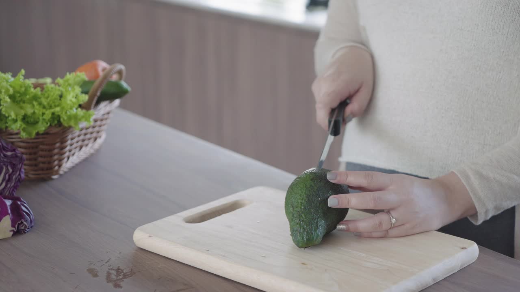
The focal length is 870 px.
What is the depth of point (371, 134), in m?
1.484
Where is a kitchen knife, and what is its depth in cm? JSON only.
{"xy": [333, 129], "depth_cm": 137.8}
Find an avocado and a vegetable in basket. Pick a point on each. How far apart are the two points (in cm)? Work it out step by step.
Avocado: at (312, 207), depth ~ 114.9 cm
Vegetable in basket: at (94, 69), depth ~ 156.5 cm
Offset across the image ~ 42.8 cm
Depth offset = 156.5 - 114.9 = 41.6 cm
Total distance = sqrt(offset across the image**2 + depth offset**2) = sqrt(42.8**2 + 41.6**2) = 59.7 cm
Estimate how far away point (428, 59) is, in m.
1.369
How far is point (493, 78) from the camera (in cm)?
130.9
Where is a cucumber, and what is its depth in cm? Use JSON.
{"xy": [107, 90], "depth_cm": 148.7}
